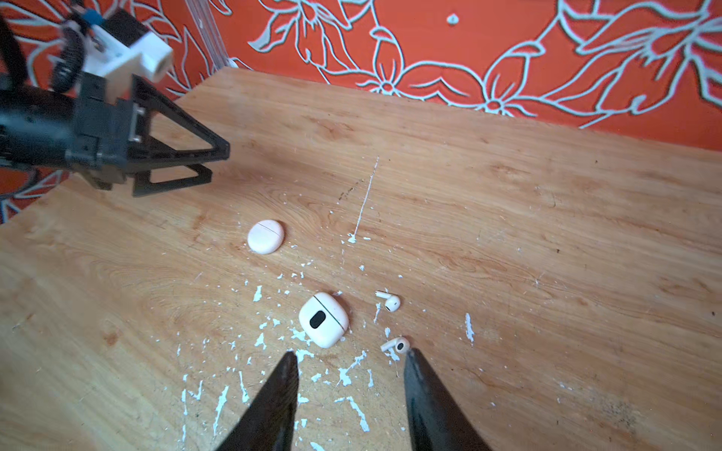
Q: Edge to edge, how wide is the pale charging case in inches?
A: 2.1 inches
